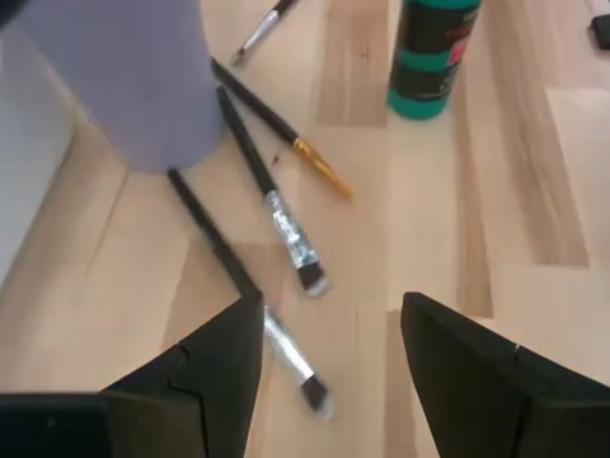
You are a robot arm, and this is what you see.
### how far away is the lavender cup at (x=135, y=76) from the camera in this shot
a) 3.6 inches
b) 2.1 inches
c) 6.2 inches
c)

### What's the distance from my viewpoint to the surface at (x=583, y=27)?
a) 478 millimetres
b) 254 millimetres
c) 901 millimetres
b)

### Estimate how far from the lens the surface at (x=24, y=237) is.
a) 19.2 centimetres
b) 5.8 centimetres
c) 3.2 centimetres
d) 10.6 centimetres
a)

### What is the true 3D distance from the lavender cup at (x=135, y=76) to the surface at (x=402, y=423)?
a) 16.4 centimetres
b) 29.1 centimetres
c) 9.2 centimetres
a)

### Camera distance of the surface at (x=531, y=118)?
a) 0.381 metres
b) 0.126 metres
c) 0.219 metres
c)

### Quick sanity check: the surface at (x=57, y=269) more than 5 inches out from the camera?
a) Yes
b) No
a)

